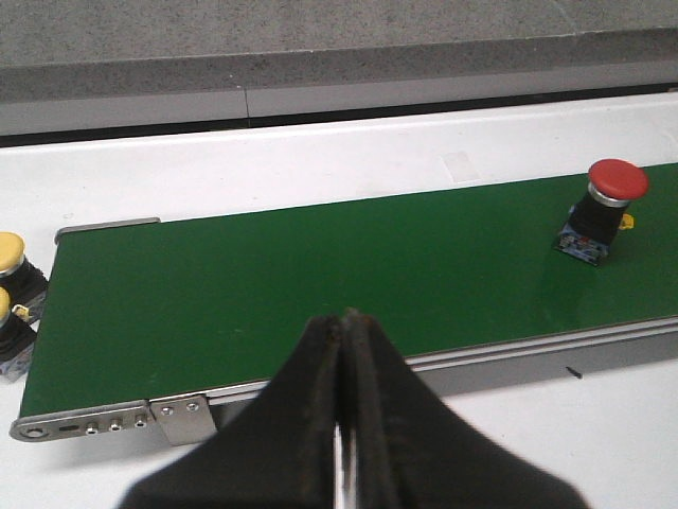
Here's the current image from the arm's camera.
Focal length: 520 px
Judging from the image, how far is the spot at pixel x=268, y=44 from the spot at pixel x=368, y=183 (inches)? Around 7.1 in.
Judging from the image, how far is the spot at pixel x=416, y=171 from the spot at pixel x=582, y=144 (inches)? Around 7.9 in.
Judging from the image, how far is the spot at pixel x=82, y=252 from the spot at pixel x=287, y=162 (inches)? Around 9.5 in.
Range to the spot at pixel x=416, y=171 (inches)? Around 22.4 in.
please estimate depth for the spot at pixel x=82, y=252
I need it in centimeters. Around 39.6 cm.
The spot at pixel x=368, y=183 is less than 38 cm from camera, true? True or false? False.
